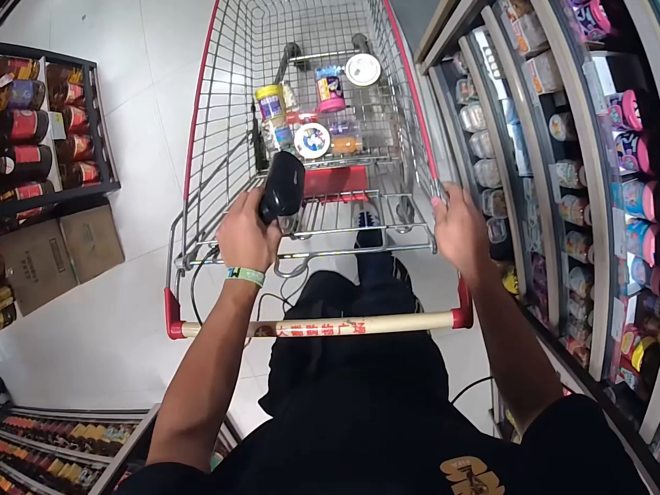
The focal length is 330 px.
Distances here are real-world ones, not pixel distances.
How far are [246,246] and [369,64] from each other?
25.32 inches

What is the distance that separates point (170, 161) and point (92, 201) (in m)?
0.468

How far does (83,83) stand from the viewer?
48.92 inches

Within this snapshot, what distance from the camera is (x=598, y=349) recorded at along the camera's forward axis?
50.2 centimetres

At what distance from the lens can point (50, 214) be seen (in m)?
1.038

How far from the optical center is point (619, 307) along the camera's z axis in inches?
17.73

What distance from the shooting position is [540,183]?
25.80 inches

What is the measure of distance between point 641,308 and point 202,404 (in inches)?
32.45

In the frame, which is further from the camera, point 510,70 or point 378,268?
point 378,268

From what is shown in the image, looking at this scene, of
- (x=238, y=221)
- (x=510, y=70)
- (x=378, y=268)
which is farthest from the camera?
(x=378, y=268)

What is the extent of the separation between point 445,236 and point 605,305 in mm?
399

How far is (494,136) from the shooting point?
33.82 inches

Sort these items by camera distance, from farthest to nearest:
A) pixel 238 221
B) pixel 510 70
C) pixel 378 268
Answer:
pixel 378 268 > pixel 510 70 > pixel 238 221

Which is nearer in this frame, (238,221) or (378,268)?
(238,221)

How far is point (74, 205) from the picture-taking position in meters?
1.174

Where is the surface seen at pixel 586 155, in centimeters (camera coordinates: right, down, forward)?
(45.0, -17.5, 43.6)

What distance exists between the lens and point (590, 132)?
1.338 feet

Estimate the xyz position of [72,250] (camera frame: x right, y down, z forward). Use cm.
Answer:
(-116.7, -1.3, 115.4)

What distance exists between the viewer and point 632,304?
0.458 meters

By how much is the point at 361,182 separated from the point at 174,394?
0.546 m

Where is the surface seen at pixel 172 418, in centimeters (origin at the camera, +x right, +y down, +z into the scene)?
(-17.5, 18.3, 29.4)

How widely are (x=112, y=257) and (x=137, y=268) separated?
151mm
